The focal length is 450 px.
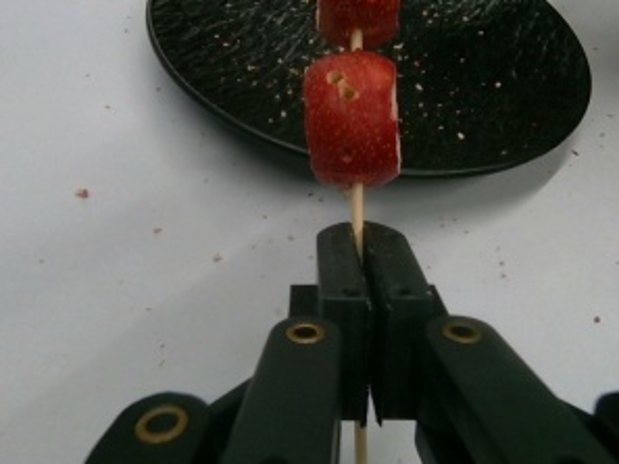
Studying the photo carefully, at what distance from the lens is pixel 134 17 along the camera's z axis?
0.231 m

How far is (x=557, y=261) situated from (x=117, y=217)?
0.538ft

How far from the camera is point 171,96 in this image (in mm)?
200

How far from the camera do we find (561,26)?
0.233 metres

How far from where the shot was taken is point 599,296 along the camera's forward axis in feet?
0.539

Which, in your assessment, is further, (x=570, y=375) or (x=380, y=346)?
(x=570, y=375)

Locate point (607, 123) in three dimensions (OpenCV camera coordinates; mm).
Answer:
(150, -55, 226)

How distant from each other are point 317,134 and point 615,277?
0.473 feet

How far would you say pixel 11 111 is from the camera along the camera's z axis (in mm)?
184

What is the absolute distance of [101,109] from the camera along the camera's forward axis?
0.191 metres

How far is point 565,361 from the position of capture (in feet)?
0.485

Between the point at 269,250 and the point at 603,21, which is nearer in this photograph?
the point at 269,250

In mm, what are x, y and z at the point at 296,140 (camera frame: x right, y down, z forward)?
(-4, -33, 162)

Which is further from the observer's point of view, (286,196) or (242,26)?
(242,26)

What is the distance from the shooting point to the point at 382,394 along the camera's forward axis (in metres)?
0.079

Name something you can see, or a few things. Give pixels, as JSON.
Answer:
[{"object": "skewer", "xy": [353, 207]}]

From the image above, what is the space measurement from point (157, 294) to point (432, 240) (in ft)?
0.328

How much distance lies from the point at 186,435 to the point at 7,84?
200mm
